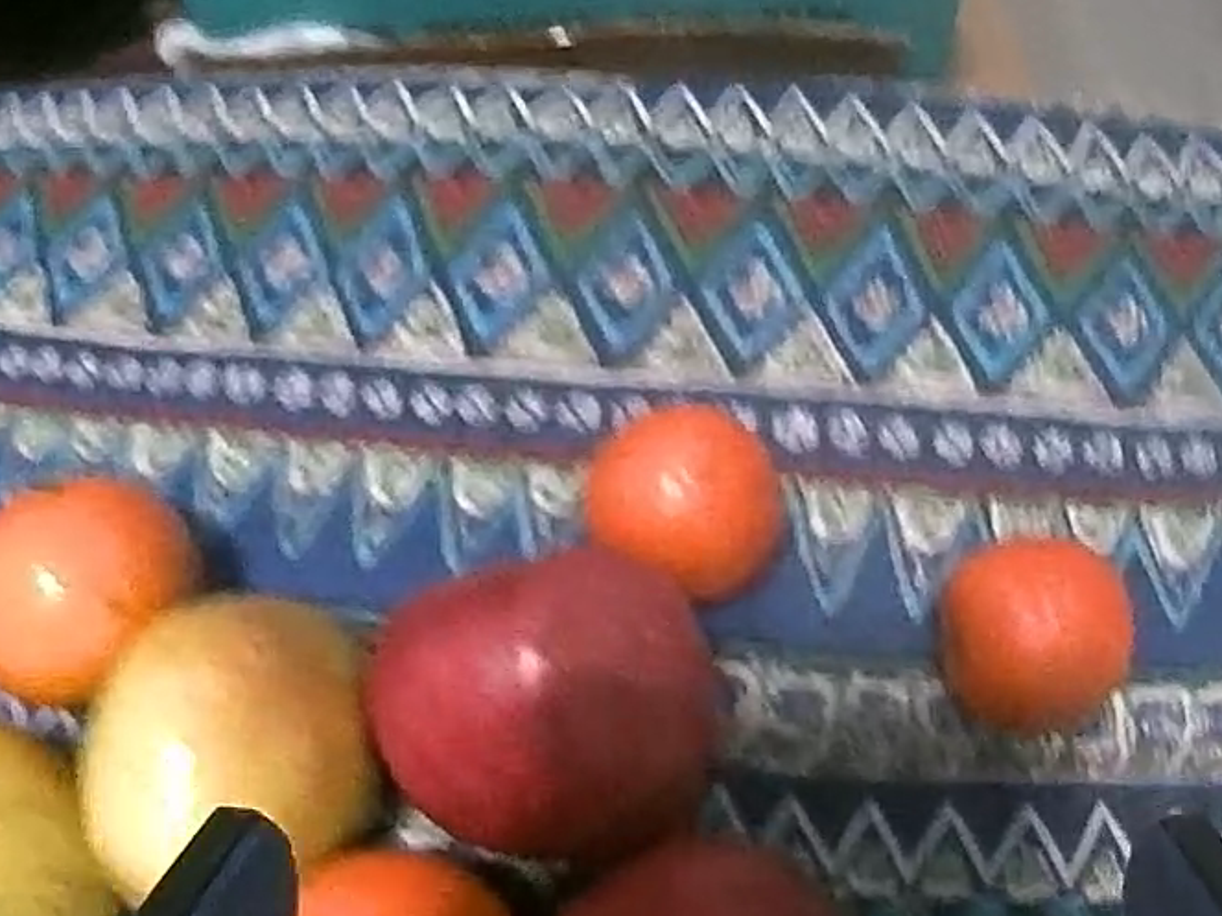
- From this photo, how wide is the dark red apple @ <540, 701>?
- 0.069 m
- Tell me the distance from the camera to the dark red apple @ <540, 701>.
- 0.207 m
